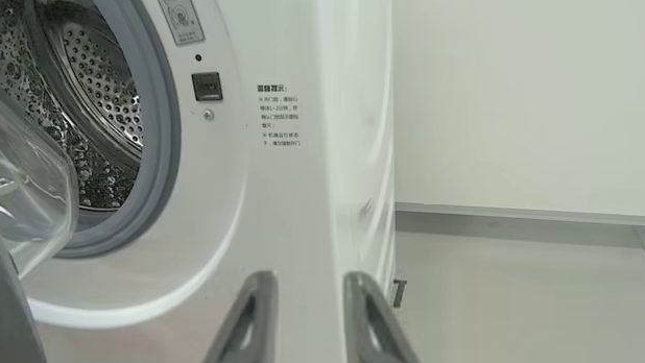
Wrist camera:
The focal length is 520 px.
So how far away from us is the bare drum seen at (82, 75) in this picture (cm)? Leave out the unit.
48.1
Measure how much further back the surface at (502, 16) is relative to the surface at (336, 26). I need it in cm. Leave out the unit.
46.1
Could you estimate how far the surface at (487, 332) is from the camera (cm)? Leave out the unit.
77.1
Report the point-to-point distance between the bare drum seen at (82, 75) and the surface at (286, 321). I need it in cm. Leave out the unit.
29.7
Of the surface at (169, 46) and the surface at (286, 321), which lies nearer to the camera?
surface at (169, 46)
How far does the surface at (78, 79) lie from the point of view of this shot (cm)? Leave out the unit.
48.0
So how far away from us is the surface at (186, 9) in this picture (cm)? Leave out the unit.
35.9
